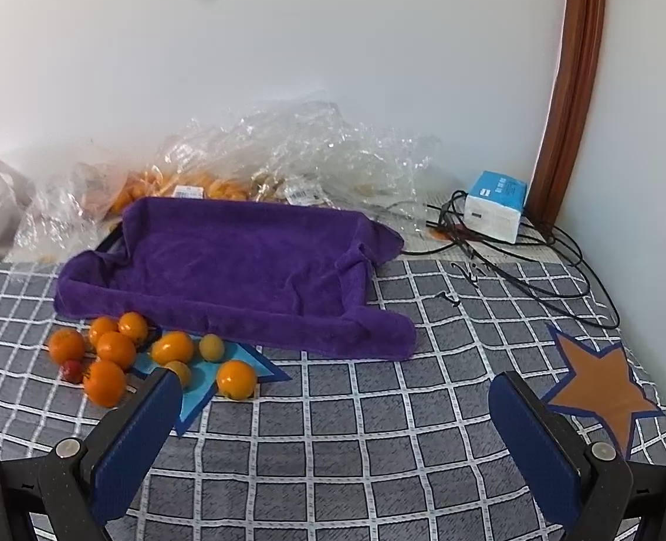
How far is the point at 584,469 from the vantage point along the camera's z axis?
0.06 metres

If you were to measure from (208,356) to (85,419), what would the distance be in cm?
13.3

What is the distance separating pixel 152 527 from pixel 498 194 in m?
0.58

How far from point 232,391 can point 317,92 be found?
0.47 meters

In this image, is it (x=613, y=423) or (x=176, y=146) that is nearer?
(x=613, y=423)

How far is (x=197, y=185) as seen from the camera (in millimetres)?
513

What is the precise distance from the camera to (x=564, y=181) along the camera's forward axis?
1.855 feet

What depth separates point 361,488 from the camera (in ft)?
0.75

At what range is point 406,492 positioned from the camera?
0.23 metres

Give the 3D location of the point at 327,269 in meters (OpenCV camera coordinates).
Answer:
(-0.006, -0.001, 0.422)

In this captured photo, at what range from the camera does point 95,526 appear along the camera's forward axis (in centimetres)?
4.2

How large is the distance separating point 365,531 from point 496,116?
2.091 ft

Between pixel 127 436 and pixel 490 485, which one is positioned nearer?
pixel 127 436

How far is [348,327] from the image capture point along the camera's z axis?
0.32 meters

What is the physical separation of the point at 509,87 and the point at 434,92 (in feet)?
0.47

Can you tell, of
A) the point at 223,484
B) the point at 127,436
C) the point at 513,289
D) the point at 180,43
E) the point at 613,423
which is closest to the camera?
the point at 127,436

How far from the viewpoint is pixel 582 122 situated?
491 millimetres

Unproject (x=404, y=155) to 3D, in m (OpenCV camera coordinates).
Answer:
(0.100, -0.162, 0.485)

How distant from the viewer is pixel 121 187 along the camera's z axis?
18.97 inches

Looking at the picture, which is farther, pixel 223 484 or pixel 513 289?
pixel 513 289

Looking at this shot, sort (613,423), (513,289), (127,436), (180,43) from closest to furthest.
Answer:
1. (127,436)
2. (613,423)
3. (513,289)
4. (180,43)

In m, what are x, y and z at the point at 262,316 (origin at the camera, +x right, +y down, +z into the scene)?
(-0.063, 0.041, 0.317)

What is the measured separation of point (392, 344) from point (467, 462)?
12.7cm
